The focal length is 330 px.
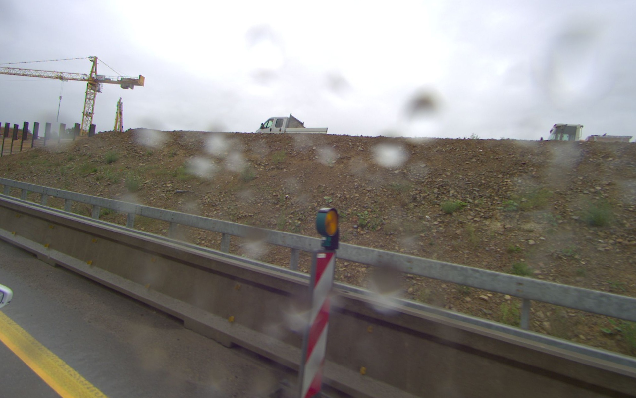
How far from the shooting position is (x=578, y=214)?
7.83 m

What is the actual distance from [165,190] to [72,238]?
8.10 meters

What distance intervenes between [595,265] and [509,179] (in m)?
4.09

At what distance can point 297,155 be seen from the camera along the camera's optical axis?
47.8ft

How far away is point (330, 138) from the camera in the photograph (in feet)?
52.9

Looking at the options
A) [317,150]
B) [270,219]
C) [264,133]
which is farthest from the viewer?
[264,133]

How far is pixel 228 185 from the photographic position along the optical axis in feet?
42.7

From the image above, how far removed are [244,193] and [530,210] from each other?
9.01 meters

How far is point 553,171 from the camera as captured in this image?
32.9 feet

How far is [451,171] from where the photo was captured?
1119 centimetres

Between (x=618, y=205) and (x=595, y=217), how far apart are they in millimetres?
638

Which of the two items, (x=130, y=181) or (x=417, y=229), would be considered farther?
(x=130, y=181)

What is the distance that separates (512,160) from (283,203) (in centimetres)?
782

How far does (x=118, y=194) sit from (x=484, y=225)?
13.4 m

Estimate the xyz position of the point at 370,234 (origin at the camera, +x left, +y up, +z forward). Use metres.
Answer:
(-1.31, -0.66, 8.46)

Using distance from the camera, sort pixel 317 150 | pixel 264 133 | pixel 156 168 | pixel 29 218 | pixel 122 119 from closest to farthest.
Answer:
pixel 29 218, pixel 317 150, pixel 156 168, pixel 264 133, pixel 122 119

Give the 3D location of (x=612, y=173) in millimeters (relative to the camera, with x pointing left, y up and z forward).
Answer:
(-8341, 940, 9299)

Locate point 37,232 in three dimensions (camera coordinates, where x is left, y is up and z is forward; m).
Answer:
(5.13, -0.44, 5.95)

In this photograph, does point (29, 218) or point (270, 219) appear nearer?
point (29, 218)

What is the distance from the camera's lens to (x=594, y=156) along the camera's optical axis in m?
10.5

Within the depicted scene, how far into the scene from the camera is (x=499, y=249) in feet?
23.9

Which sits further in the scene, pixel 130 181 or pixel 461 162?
pixel 130 181

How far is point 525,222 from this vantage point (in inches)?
325
